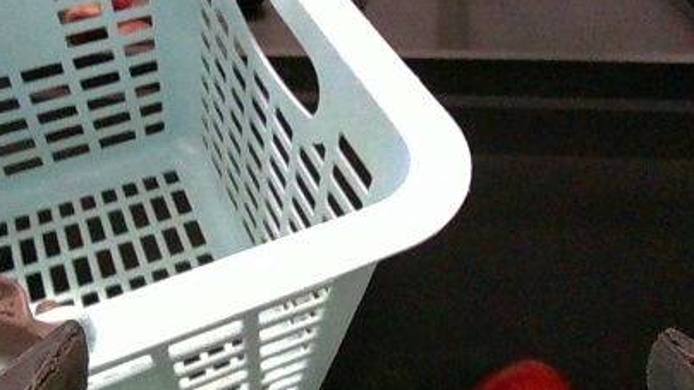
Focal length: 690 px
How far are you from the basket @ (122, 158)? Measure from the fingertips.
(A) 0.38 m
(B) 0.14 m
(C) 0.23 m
A
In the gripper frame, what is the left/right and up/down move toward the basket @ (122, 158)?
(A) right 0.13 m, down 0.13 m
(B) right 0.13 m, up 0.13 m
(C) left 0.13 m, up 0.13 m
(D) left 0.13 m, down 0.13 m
D
